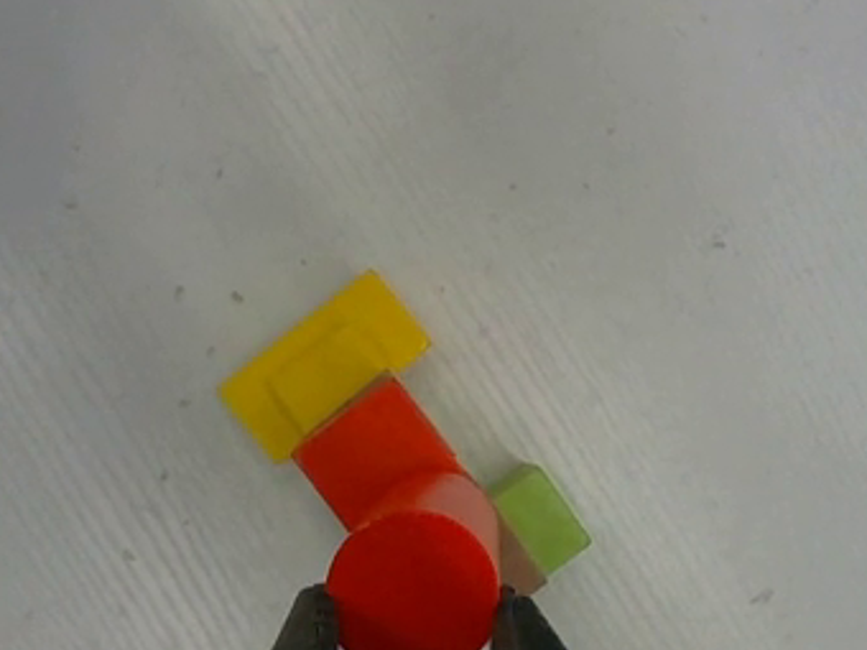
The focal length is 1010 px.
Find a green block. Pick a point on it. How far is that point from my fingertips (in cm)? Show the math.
Where the fingertips would meet: at (426, 590), depth ~ 14.9 cm
Green block: at (531, 505), depth ~ 25.3 cm
Forward = object depth - fingertip depth = 25.3 - 14.9 = 10.4 cm
Right of the fingertips ~ 2.5 cm
Down from the fingertips ~ -0.9 cm
Distance = sqrt(forward**2 + right**2 + down**2) = sqrt(10.4**2 + 2.5**2 + (-0.9)**2) = 10.7 cm
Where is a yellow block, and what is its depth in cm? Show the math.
Position in the image: (360, 337)
Opposite edges: (247, 427), (402, 307)
Span in pixels = sqrt((402 - 247)**2 + (427 - 307)**2) = 196 px
Physical span ~ 4.8 cm
Depth = focal length * physical span / span in pixels = 1010 * 4.8 / 196 = 24.7 cm
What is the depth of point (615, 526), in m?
0.279
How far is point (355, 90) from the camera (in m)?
0.261
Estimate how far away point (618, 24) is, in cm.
26.5
